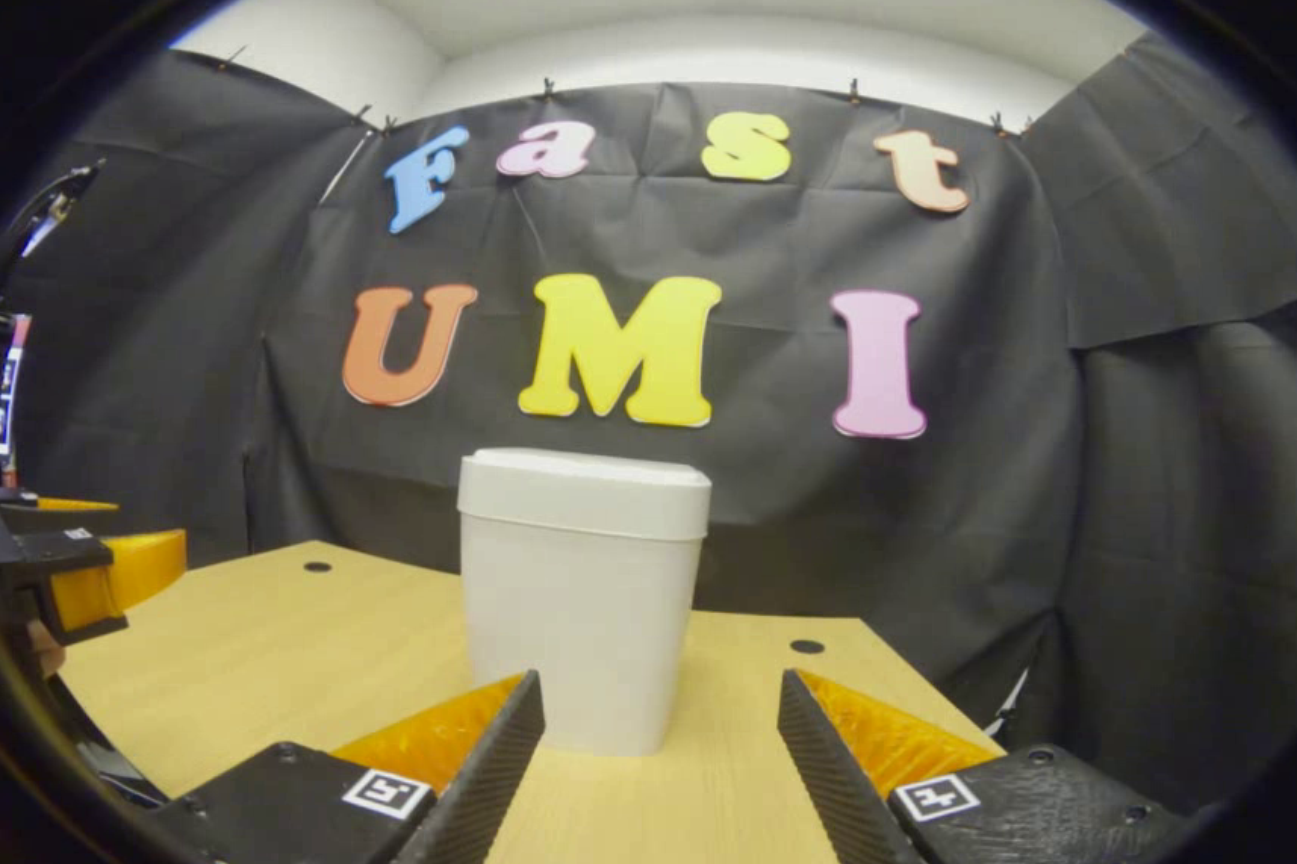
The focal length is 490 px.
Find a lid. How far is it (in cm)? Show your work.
Pixel: (562, 489)
Edge pixels: (461, 479), (709, 506)
Apparent span = sqrt((709 - 461)^2 + (506 - 479)^2) = 249 px
True span: about 19.0 cm
Depth = focal length * true span / apparent span = 490 * 19.0 / 249 = 37.4 cm
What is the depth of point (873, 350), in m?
0.77
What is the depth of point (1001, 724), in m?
0.74
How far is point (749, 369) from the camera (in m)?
0.81
